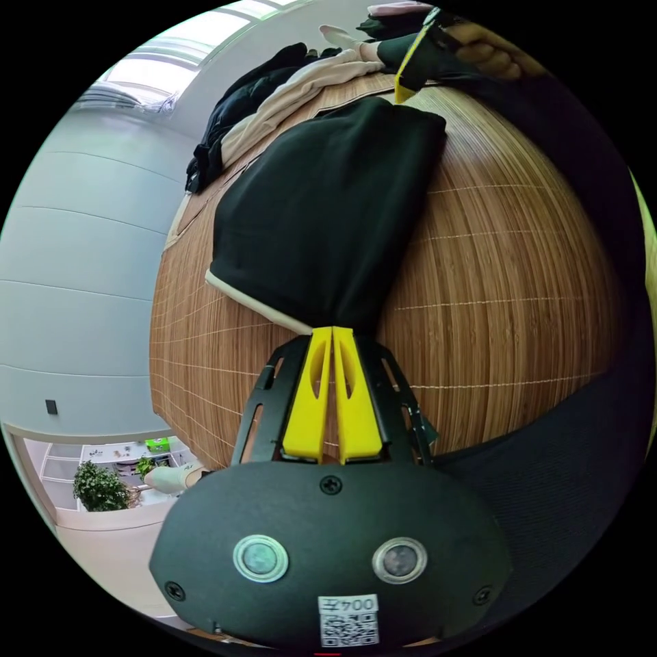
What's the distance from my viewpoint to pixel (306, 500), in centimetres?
Around 4.1 cm.
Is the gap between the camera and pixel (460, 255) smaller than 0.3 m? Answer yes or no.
Yes
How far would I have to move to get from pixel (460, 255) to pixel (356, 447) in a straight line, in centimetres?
It comes to 17.9 cm.
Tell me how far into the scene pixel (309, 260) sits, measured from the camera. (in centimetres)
18.8 cm, roughly.
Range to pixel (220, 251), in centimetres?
About 25.7 cm.
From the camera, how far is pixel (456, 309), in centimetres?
Around 14.9 cm.
